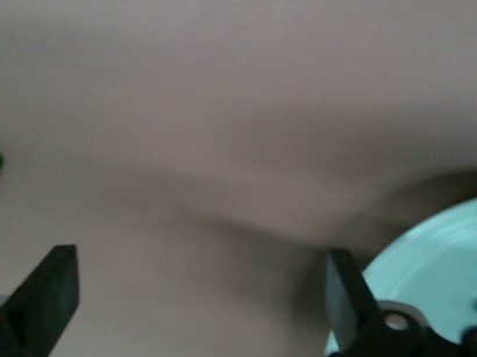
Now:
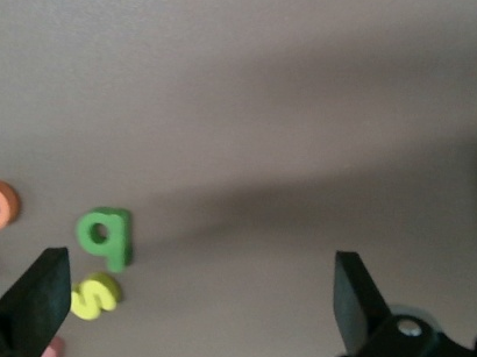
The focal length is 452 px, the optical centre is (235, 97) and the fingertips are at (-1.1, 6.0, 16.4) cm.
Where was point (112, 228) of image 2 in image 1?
out of view
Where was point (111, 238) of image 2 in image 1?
out of view
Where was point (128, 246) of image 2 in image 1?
out of view
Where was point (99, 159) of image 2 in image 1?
out of view
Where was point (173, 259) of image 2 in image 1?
[20, 213]
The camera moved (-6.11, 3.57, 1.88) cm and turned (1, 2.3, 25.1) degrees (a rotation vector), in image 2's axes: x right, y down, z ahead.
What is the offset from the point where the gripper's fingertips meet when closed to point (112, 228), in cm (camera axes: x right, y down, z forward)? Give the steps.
Same point in image 1: out of view, so can't triangulate
Depth by eye ≈ 22.7 cm
Right of the camera = (x - centre x) · depth / focal length = (112 - 235) · 22.7 / 452 = -6.2 cm
Down from the camera = (y - centre y) · depth / focal length = (228 - 97) · 22.7 / 452 = 6.6 cm
From the fingertips = (right, down, depth) - fingertips = (-6.2, 6.6, 22.7) - (-1.1, 6.0, 16.4) = (-5.1, 0.6, 6.3) cm
Between the fingers? no
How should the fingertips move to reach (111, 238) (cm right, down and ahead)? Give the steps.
Same point in image 1: out of view, so can't triangulate
Depth by eye ≈ 22.8 cm
Right of the camera = (x - centre x) · depth / focal length = (111 - 235) · 22.8 / 452 = -6.3 cm
Down from the camera = (y - centre y) · depth / focal length = (238 - 97) · 22.8 / 452 = 7.1 cm
From the fingertips = (right, down, depth) - fingertips = (-6.3, 7.1, 22.8) - (-1.1, 6.0, 16.4) = (-5.2, 1.1, 6.4) cm
Between the fingers? no
